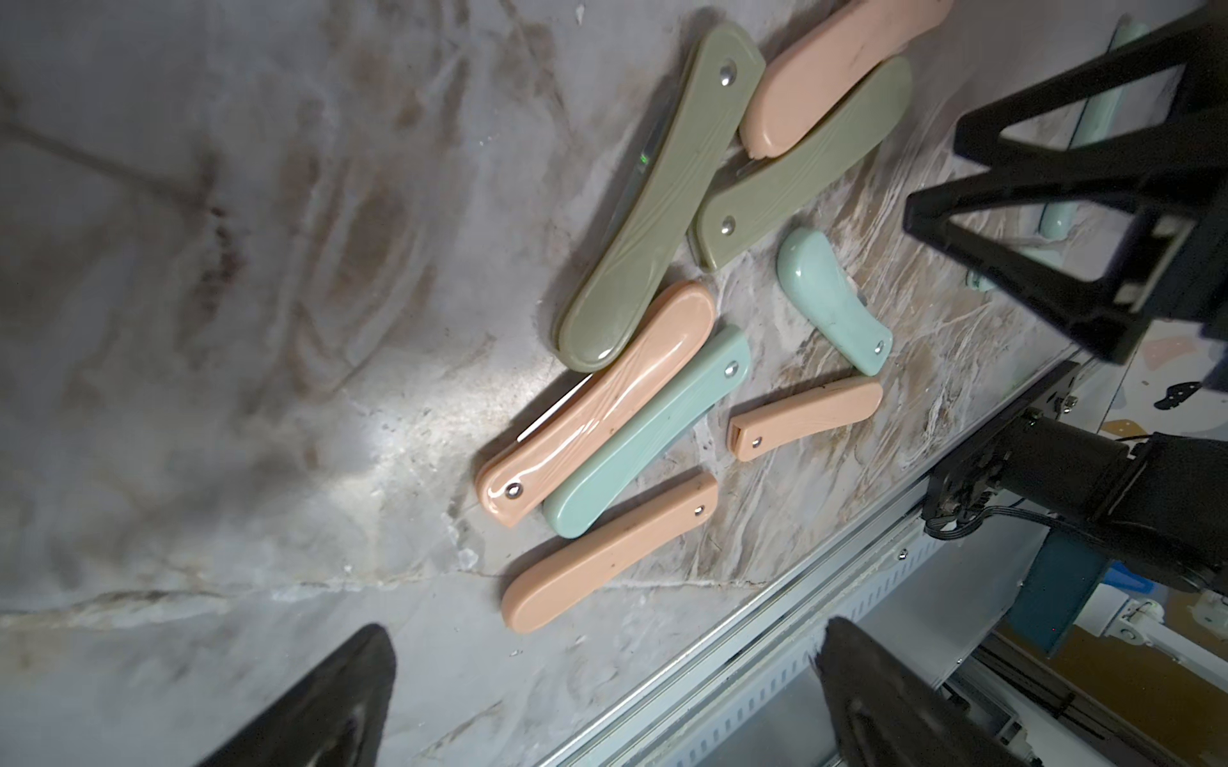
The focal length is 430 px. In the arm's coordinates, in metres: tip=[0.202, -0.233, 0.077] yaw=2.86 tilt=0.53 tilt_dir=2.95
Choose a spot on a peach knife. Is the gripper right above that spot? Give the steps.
Peach knife: at (522, 475)
Going straight down, the gripper lands at: (520, 502)
Gap right in the image ≈ 0.002 m
Gap up in the image ≈ 0.009 m
Image right, in the arm's axes = (cos(yaw), sin(yaw)) = (cos(2.86), sin(2.86)) = (-0.961, 0.278)
Image up, in the arm's axes = (-sin(yaw), cos(yaw)) = (-0.278, -0.961)
Move = gap right · image right + gap up · image up = 0.002 · (-0.961, 0.278) + 0.009 · (-0.278, -0.961) = (-0.004, -0.008) m
Target = tip + move = (0.202, -0.233) + (-0.004, -0.008) = (0.198, -0.241) m
Length of the move = √((-0.004)² + (-0.008)²) = 0.009 m
Lined up (within 0.02 m)? 0.009 < 0.02, so yes
